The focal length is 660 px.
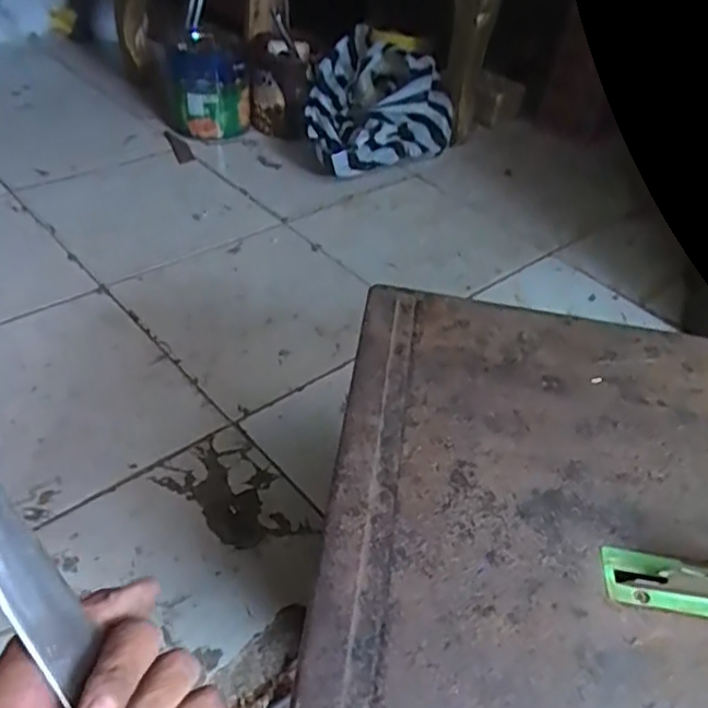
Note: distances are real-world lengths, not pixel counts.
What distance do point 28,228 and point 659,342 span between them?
884 millimetres

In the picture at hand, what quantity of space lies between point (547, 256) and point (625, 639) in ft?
2.565

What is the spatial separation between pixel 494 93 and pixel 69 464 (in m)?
1.162

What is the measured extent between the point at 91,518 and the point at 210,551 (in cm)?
12.0

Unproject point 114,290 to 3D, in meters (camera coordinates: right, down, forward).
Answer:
(-0.324, -0.086, 0.888)

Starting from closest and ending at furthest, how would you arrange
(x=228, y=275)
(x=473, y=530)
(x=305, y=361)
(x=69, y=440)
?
(x=473, y=530)
(x=69, y=440)
(x=305, y=361)
(x=228, y=275)

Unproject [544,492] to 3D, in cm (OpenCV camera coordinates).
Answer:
(11.5, 8.3, 39.6)

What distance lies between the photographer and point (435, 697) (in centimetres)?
30.6

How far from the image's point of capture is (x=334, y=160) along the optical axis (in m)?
1.122

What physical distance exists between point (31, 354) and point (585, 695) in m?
0.687

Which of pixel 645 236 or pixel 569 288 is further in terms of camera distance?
pixel 645 236

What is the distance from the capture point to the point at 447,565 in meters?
0.356

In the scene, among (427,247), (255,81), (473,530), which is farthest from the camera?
(255,81)

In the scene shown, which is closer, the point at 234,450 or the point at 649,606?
the point at 649,606

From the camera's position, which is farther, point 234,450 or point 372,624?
point 234,450

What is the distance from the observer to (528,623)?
336mm

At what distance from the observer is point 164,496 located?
2.121 feet

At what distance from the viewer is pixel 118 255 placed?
107.8cm

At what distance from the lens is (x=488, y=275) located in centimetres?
99.0

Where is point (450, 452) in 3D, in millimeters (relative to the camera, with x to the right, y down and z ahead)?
(60, 61, 409)

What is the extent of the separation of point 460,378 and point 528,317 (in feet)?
0.308

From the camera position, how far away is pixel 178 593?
0.570 m

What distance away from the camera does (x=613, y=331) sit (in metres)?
0.504
